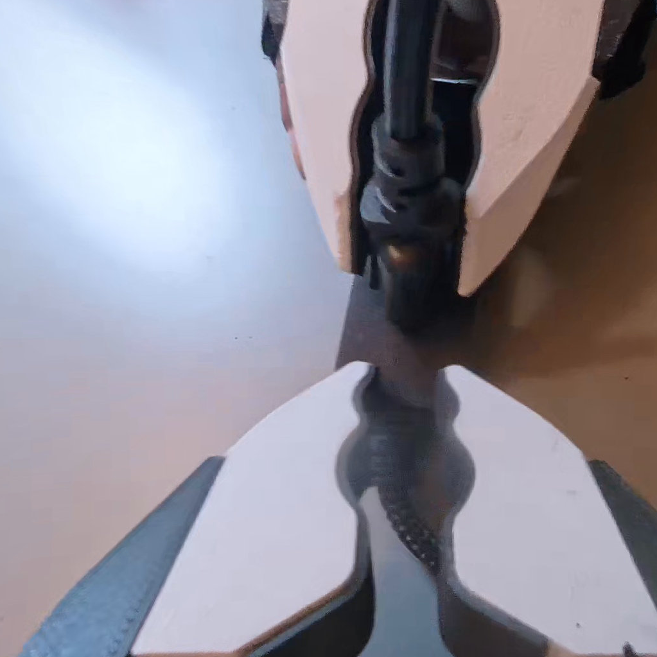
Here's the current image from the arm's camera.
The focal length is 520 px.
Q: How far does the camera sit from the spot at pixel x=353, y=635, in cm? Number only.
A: 6.9
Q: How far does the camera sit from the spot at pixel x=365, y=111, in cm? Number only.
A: 13.3
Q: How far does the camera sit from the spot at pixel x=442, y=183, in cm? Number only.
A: 11.8
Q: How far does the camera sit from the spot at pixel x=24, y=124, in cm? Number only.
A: 26.4
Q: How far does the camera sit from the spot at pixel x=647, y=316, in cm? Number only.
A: 16.5
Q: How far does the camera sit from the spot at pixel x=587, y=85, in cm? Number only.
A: 11.8
